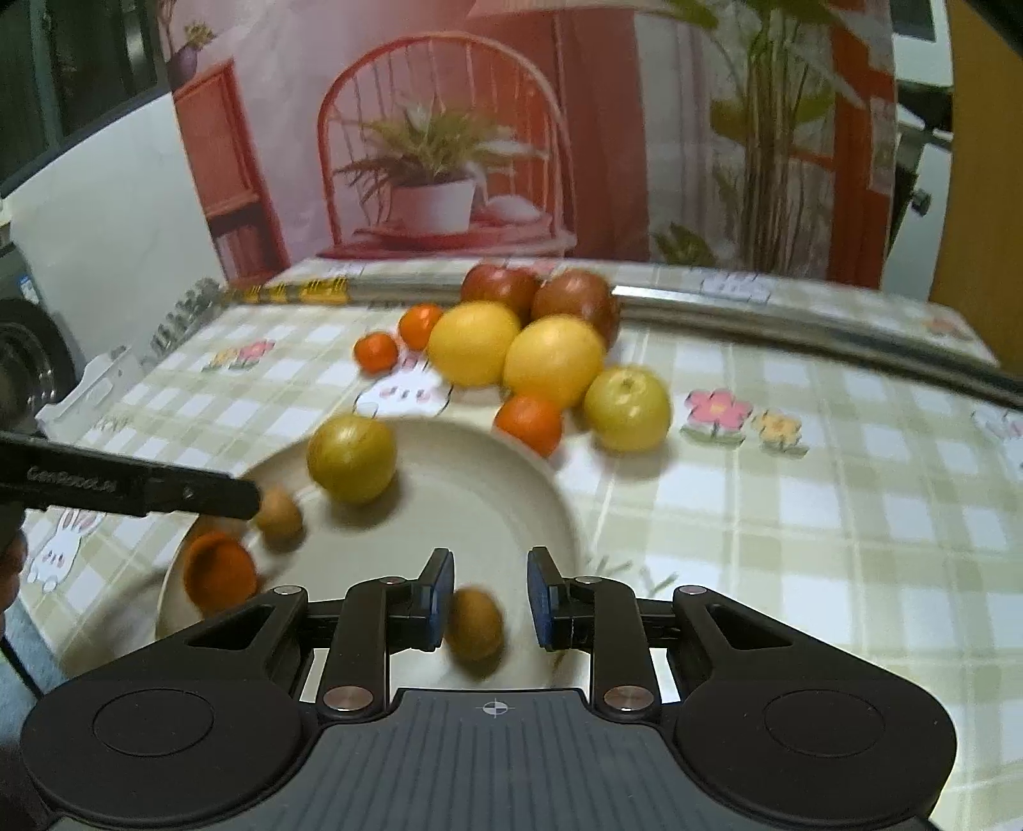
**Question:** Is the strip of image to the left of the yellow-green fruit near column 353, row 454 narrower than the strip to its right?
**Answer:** Yes.

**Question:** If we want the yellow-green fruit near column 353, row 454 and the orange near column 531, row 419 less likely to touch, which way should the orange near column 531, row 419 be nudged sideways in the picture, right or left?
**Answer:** Right.

